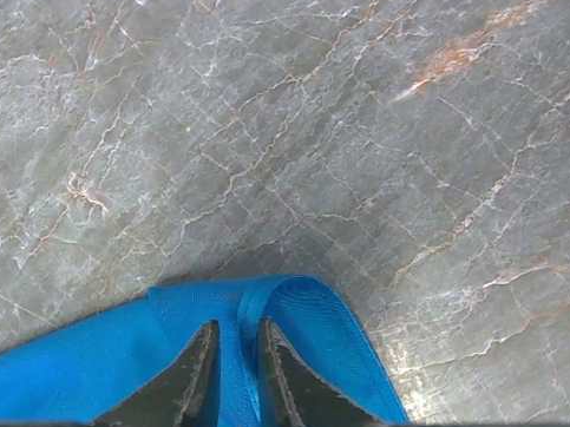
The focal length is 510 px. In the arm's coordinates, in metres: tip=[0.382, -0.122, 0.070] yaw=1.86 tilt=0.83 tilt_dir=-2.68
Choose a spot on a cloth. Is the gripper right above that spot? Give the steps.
Cloth: at (67, 374)
Where the gripper would land: (268, 306)
Offset right in the image ≈ -0.088 m
Offset up in the image ≈ -0.033 m
Image right, in the arm's axes = (cos(yaw), sin(yaw)) = (cos(1.86), sin(1.86)) = (-0.285, 0.958)
Image up, in the arm's axes = (-sin(yaw), cos(yaw)) = (-0.958, -0.285)
Move = offset right × image right + offset up × image up = -0.088 × (-0.285, 0.958) + (-0.033) × (-0.958, -0.285) = (0.057, -0.075) m
New position = tip + move = (0.382, -0.122) + (0.057, -0.075) = (0.439, -0.197) m
Length of the move = √(0.057² + (-0.075)²) = 0.094 m
Lined up (within 0.02 m)? 0.094 ≥ 0.02, so no
